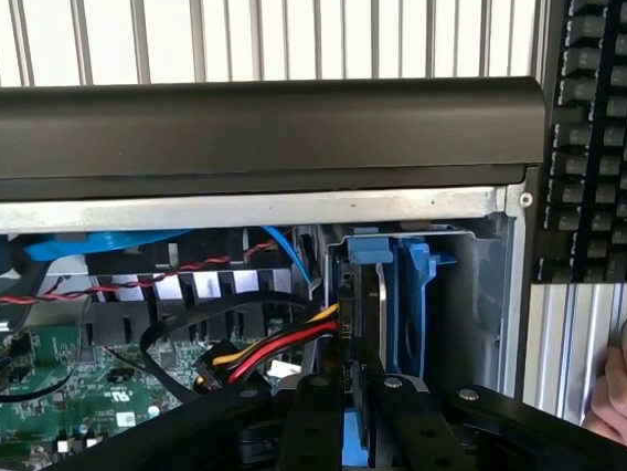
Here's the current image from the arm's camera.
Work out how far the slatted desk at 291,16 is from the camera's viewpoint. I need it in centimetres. 30.1 centimetres
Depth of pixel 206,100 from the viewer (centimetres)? 14.3 centimetres
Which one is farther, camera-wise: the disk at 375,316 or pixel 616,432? pixel 616,432
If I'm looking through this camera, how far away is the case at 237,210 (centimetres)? 14.9 centimetres
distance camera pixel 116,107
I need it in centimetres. 14.1 centimetres
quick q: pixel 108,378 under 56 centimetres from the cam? yes
